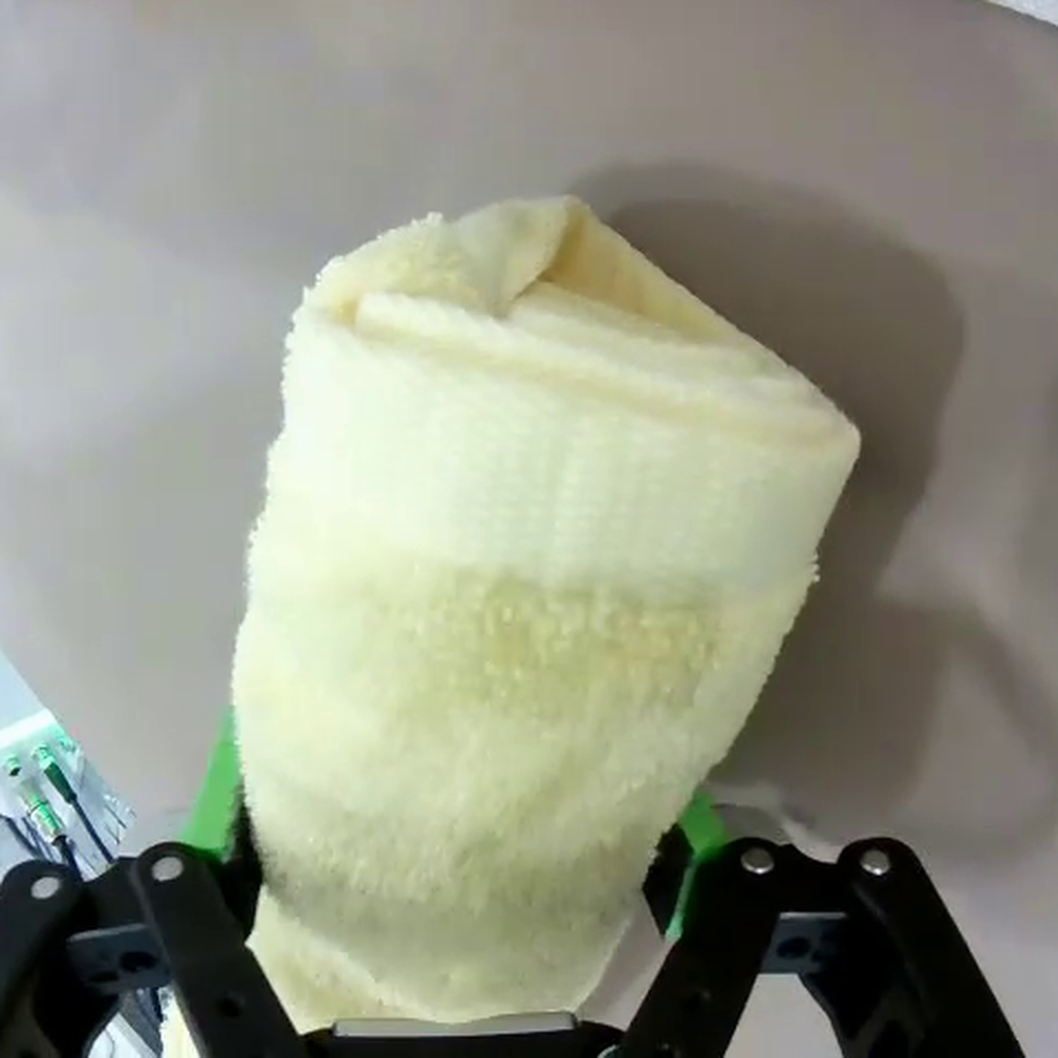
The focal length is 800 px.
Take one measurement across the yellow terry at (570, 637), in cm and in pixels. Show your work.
Real size: about 7.3 cm
Edges: (248, 579), (769, 674)
Size in pixels = sqrt((769 - 248)^2 + (674 - 579)^2) = 530 px
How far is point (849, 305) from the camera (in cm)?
11.5
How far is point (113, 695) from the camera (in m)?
0.283
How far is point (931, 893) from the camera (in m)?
0.087
